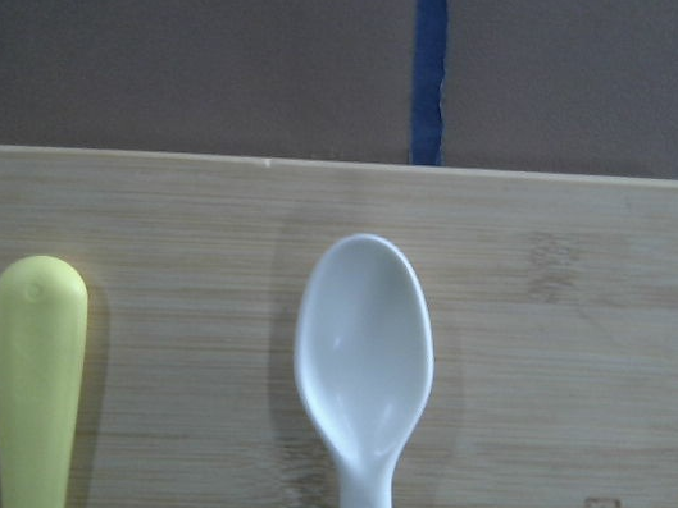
[INFO] range the point at column 553, row 438 to the point at column 242, row 296 (cm): 9
[INFO] the point at column 661, row 169 ↔ the point at column 419, row 122 distance (cm): 7
[INFO] the point at column 488, row 218 camera distance (cm): 16
